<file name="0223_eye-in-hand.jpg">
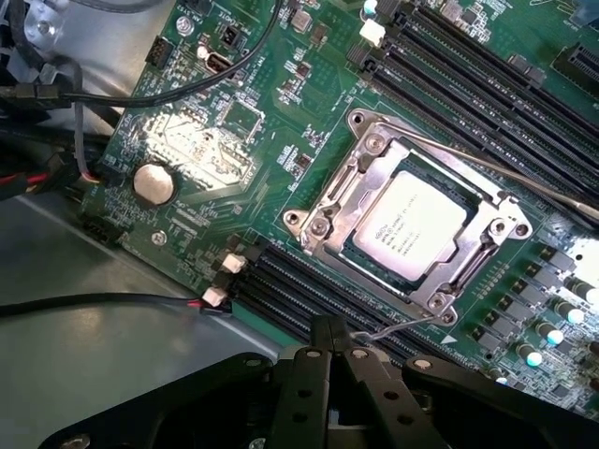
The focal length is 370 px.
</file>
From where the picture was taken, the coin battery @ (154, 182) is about 0.178 m away.
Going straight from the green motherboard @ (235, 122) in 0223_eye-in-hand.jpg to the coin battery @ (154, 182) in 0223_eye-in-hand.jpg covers 0.049 m.
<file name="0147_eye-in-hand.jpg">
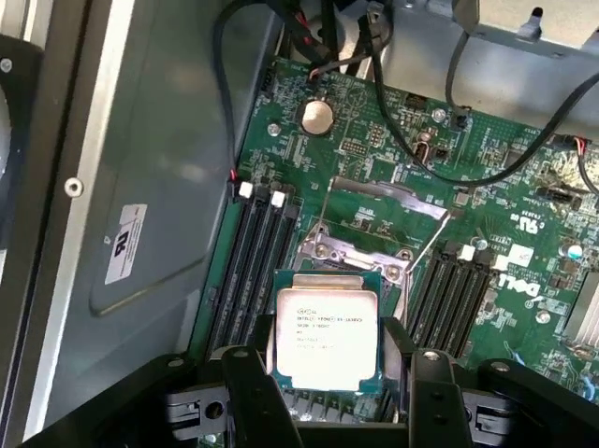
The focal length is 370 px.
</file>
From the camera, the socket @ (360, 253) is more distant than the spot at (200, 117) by 0.059 m.
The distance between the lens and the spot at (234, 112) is 0.210 m.
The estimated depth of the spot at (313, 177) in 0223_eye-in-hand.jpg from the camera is 0.176 m.
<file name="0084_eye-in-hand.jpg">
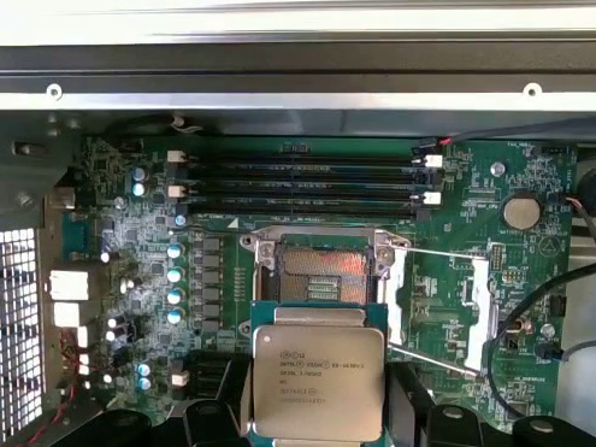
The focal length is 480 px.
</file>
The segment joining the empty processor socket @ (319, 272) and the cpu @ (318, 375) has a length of 0.145 m.
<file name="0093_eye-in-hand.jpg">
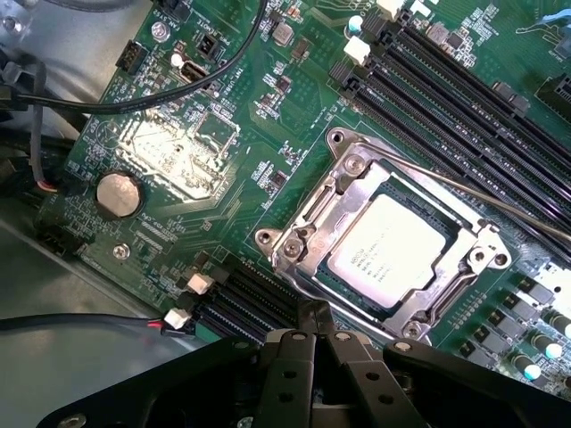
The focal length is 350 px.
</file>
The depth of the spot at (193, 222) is 0.165 m.
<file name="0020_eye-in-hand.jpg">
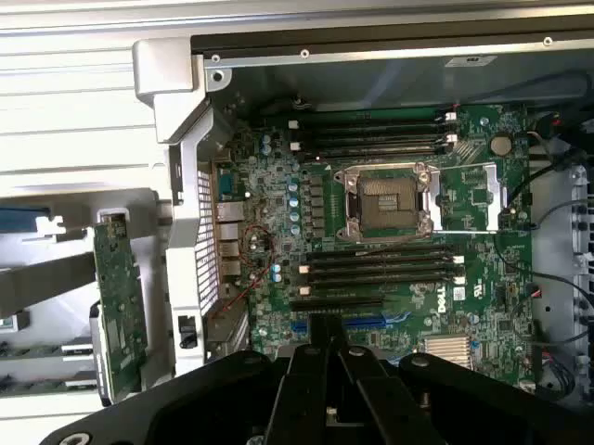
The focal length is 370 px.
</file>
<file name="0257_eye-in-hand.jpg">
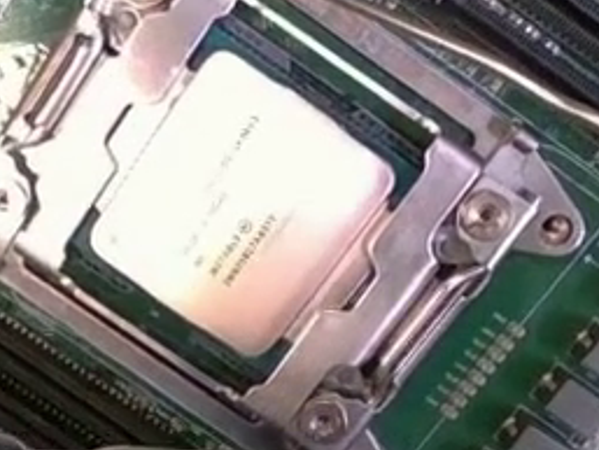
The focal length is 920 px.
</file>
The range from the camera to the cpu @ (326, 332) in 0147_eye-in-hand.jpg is 0.144 m.
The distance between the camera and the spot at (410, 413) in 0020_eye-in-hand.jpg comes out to 0.075 m.
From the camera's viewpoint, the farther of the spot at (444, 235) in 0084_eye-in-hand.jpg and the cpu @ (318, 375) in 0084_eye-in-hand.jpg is the spot at (444, 235) in 0084_eye-in-hand.jpg.
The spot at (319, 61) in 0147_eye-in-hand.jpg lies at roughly 0.198 m from the camera.
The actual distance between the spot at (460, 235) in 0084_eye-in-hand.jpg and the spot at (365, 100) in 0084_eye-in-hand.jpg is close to 0.173 m.
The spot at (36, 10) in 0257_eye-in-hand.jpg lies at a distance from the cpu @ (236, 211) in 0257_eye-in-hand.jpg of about 0.049 m.
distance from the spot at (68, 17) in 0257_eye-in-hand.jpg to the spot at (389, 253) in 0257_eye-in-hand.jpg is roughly 0.068 m
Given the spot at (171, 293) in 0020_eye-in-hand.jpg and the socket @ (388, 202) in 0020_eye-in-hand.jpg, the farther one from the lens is the socket @ (388, 202) in 0020_eye-in-hand.jpg.
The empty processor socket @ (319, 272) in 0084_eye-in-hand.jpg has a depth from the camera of 0.283 m.
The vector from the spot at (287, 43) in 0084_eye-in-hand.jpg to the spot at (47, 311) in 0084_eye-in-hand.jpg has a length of 0.224 m.
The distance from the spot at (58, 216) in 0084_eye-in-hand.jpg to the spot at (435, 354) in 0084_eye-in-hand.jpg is 0.245 m.
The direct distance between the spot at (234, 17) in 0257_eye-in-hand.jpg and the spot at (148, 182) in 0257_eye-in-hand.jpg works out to 0.031 m.
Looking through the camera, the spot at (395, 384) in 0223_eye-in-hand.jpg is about 0.090 m away.
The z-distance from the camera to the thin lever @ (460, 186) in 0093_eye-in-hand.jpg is 0.151 m.
